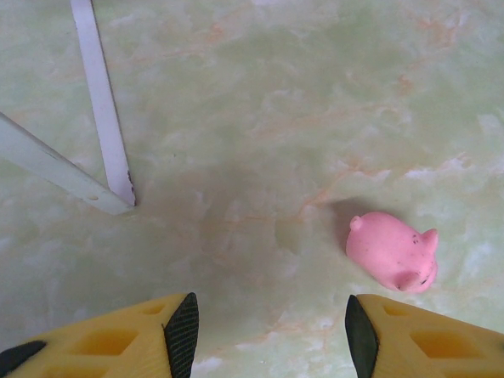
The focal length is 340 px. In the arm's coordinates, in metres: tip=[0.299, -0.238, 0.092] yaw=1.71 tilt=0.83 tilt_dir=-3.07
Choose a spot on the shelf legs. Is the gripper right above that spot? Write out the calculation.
Shelf legs: at (101, 110)
Where the gripper would land: (262, 290)
Error right in the image ≈ -0.095 m
Error up in the image ≈ 0.096 m
Image right, in the arm's axes = (cos(yaw), sin(yaw)) = (cos(1.71), sin(1.71)) = (-0.139, 0.990)
Image up, in the arm's axes = (-sin(yaw), cos(yaw)) = (-0.990, -0.139)
Move = error right × image right + error up × image up = -0.095 × (-0.139, 0.990) + 0.096 × (-0.990, -0.139) = (-0.082, -0.107) m
Goal = tip + move = (0.299, -0.238) + (-0.082, -0.107) = (0.217, -0.345) m
Length of the move = √((-0.082)² + (-0.107)²) = 0.135 m
Lined up (within 0.02 m)? 0.135 ≥ 0.02, so no
